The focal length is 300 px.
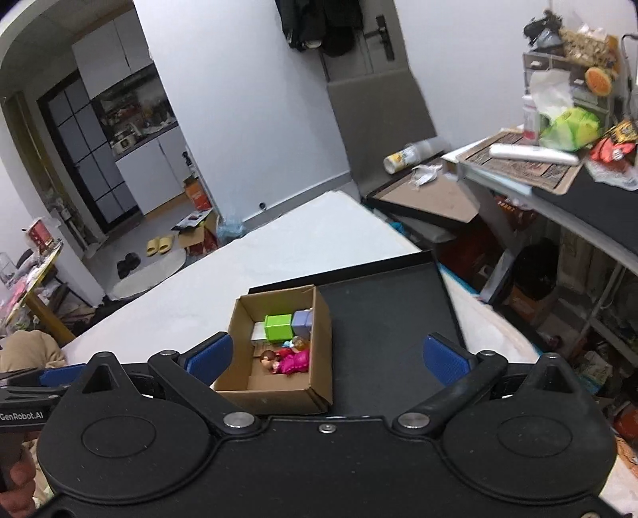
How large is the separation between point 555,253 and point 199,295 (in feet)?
3.50

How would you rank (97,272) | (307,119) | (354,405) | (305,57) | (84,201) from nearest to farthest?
(354,405) < (305,57) < (307,119) < (97,272) < (84,201)

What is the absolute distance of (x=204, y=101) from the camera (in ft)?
4.54

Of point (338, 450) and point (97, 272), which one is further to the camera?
point (97, 272)

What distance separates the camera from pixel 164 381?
6.9cm

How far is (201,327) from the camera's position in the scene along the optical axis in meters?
0.66

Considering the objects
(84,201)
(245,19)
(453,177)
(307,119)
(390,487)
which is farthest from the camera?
(84,201)

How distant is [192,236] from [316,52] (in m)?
1.36

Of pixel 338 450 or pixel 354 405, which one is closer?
pixel 338 450

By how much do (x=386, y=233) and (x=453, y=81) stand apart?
642 millimetres

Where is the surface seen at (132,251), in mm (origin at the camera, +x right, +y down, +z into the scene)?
(-1713, -115, 2224)

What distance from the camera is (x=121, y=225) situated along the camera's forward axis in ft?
9.55

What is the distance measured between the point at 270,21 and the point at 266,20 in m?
0.03

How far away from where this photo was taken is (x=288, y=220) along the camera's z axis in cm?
91.0

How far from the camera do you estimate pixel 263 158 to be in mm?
1721

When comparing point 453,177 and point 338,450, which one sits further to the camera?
point 453,177

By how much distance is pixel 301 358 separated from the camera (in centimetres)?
47.6

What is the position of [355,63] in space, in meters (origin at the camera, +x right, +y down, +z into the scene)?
(0.146, -1.024, 1.260)

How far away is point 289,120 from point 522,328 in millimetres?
1629

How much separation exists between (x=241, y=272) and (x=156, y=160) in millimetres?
2378

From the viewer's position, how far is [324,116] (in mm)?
1730

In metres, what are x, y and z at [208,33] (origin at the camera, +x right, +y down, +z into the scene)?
(-0.645, -1.263, 1.164)

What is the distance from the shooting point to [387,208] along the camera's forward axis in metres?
0.83
